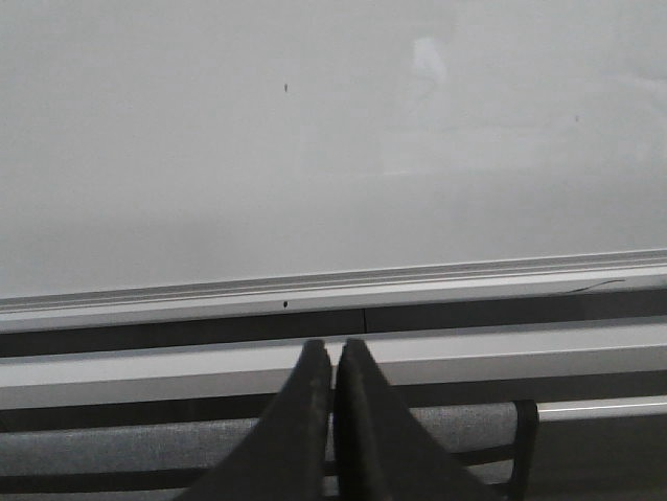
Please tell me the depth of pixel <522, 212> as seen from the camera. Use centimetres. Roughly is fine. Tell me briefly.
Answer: The depth is 20 cm.
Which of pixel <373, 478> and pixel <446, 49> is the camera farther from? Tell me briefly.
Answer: Pixel <446, 49>.
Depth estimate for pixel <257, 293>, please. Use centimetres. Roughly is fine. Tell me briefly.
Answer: Its depth is about 23 cm.
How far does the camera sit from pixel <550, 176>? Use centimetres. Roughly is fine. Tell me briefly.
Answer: Roughly 19 cm.
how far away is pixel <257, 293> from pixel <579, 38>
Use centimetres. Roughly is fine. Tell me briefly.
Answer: Approximately 16 cm.
